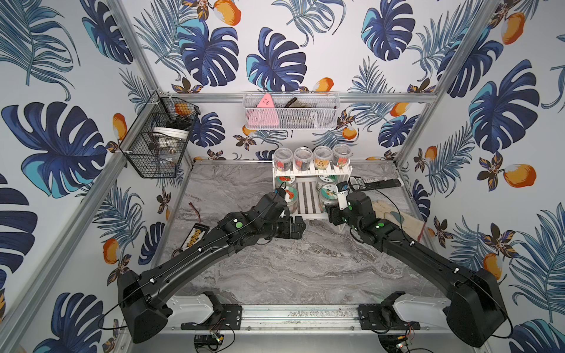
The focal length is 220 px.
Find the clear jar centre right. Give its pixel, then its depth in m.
(342, 153), 0.798 m
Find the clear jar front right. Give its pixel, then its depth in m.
(323, 155), 0.795 m
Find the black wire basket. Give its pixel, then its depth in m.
(161, 143), 0.926 m
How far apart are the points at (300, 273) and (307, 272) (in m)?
0.029
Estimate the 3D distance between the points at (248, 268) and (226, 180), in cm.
48.4
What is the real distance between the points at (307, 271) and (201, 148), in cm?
84.8
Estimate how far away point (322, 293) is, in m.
0.817
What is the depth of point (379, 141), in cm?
117.9
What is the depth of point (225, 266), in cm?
87.7
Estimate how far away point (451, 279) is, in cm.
44.0
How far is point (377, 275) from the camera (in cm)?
85.7
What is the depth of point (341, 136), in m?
1.151
